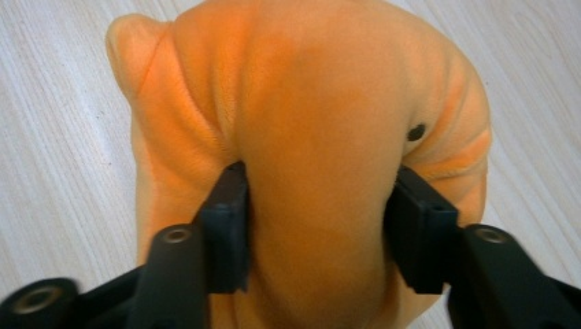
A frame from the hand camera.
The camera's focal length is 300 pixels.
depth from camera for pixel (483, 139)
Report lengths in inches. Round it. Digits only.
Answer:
5
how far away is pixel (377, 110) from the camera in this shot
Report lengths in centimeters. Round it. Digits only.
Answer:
8
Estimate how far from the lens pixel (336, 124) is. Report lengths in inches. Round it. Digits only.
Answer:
3
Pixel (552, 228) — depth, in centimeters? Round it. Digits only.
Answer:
17
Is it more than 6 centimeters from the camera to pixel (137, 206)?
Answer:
Yes.
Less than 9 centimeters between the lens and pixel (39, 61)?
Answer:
No.
